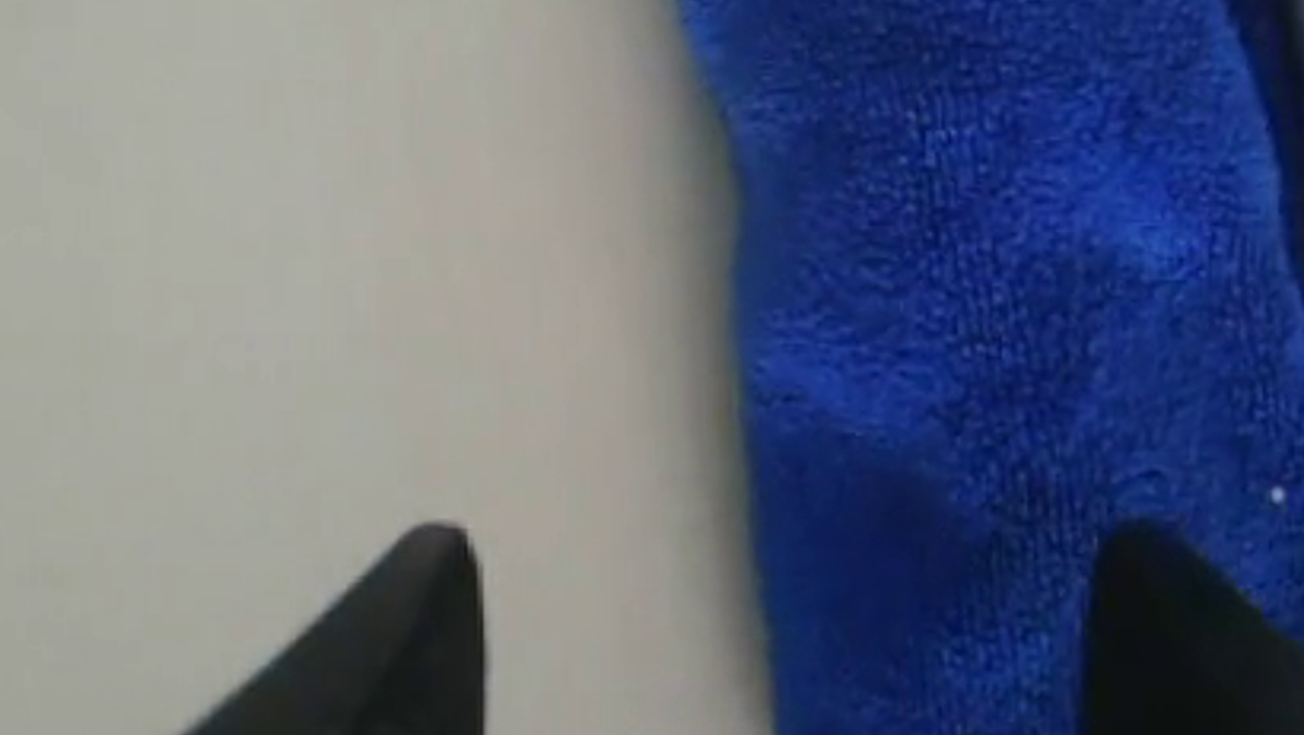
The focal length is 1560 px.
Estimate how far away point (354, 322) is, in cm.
18.4
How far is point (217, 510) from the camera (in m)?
0.180
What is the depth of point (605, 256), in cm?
19.1
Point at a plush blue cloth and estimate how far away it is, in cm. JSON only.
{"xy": [1019, 316], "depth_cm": 15.6}
